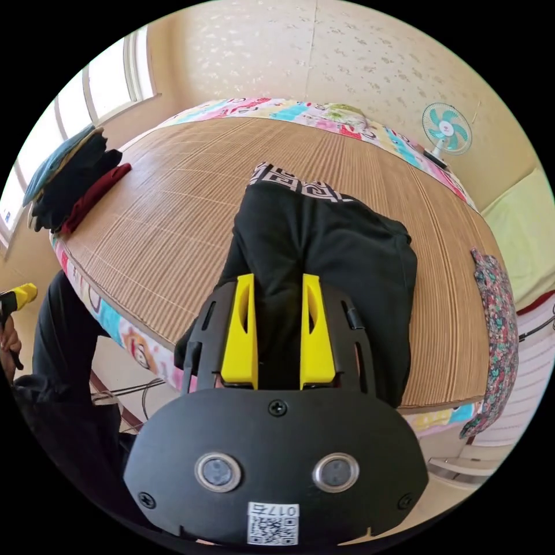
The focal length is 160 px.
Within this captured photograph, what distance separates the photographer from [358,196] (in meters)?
0.290

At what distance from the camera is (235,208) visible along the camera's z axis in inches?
9.42

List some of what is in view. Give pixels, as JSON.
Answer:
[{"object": "bamboo mat", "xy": [174, 196]}, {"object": "fan", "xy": [446, 128]}, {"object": "black long sleeve", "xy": [329, 248]}, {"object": "black-and-white patterned cloth", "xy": [294, 184]}, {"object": "floral cloth", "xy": [497, 324]}]
